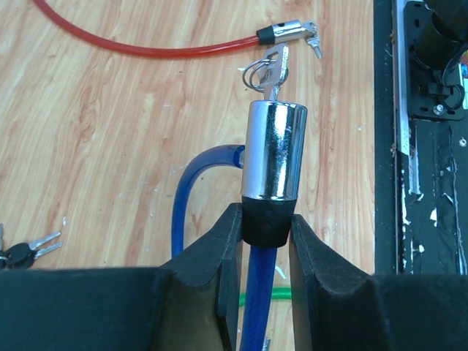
To grasp the chrome cylinder at pixel (276, 120), the gripper must open about 0.9 inches.
The estimated distance from the chrome cylinder at pixel (276, 120) to the thin key at pixel (26, 261) is 13.9 inches.
Comparing the chrome cylinder at pixel (276, 120) with the thin key at pixel (26, 261), the object at greater depth is the thin key.
At full length, the chrome cylinder at pixel (276, 120) measures close to 1.5 inches.
